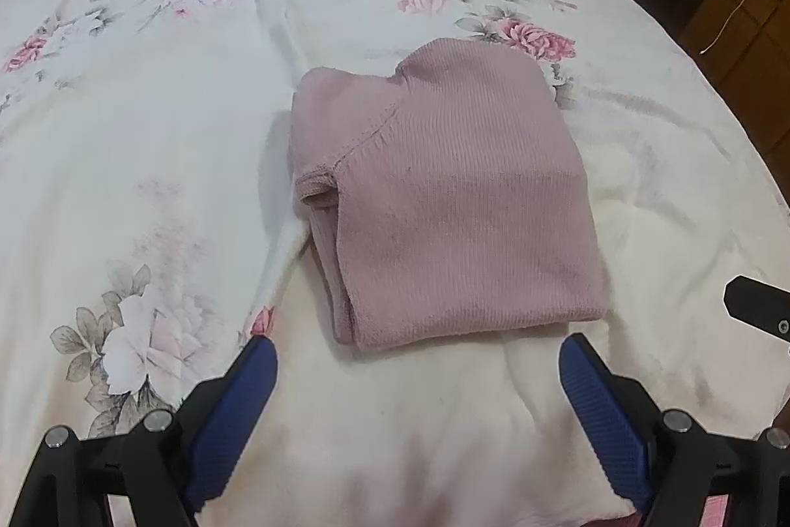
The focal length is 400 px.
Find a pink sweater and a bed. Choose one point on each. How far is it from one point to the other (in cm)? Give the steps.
Pink sweater: at (449, 198), depth: about 29.3 cm
Bed: at (89, 133), depth: about 32.8 cm
Difference in the image plane: about 40.3 cm
Depth difference = 32.8 - 29.3 = 3.5 cm
Straight-line distance = sqrt(difference in the image plane^2 + depth difference^2) = sqrt(40.3^2 + 3.5^2) = 40.5 cm
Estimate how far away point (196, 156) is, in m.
0.34
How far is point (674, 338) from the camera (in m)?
0.32
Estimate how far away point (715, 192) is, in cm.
43.6
